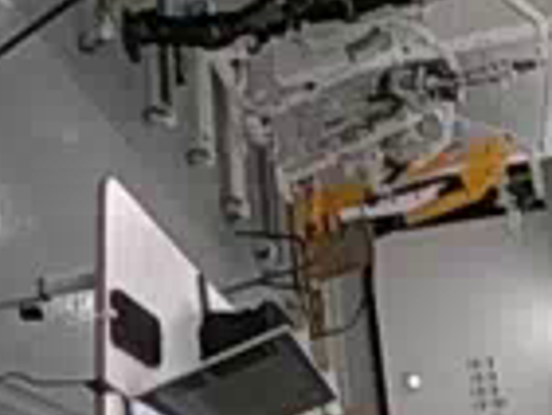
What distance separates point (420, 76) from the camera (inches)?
Depth: 175.5 in.

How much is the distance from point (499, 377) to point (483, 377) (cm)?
That's roughly 12.6 cm.

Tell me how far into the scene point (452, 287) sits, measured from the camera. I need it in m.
That's 7.520 m.

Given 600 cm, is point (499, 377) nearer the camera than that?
nope

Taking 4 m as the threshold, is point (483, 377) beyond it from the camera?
yep

